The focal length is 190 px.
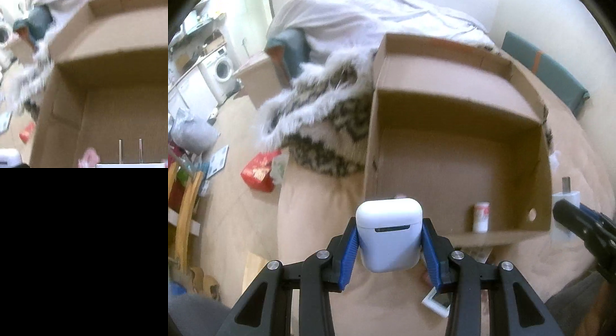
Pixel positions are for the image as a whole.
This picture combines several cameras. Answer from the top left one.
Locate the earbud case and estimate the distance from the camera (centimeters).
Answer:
(8, 157), 19.3 centimeters

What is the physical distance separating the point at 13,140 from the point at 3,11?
2436mm

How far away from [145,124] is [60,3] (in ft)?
1.74

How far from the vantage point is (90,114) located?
0.36 m

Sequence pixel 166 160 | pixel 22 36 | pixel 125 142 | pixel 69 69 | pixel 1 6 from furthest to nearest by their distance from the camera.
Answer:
1. pixel 1 6
2. pixel 22 36
3. pixel 69 69
4. pixel 125 142
5. pixel 166 160

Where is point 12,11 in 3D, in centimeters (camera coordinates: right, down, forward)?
(-127.1, -125.8, 300.3)

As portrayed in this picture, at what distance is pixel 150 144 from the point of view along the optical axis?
0.885 ft

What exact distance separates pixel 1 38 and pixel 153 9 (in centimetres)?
298.9

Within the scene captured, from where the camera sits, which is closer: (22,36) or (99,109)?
(99,109)

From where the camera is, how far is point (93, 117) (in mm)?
357

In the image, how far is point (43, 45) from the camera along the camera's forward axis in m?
0.52

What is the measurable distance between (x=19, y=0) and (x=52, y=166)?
3.46 meters

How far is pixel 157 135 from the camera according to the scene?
0.887ft

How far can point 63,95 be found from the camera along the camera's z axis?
0.34 m

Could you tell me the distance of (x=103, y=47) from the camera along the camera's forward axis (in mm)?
284

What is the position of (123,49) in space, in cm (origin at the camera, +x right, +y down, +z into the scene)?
(5.1, -4.7, 25.2)

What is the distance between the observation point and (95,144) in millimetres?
326

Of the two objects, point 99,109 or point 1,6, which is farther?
point 1,6
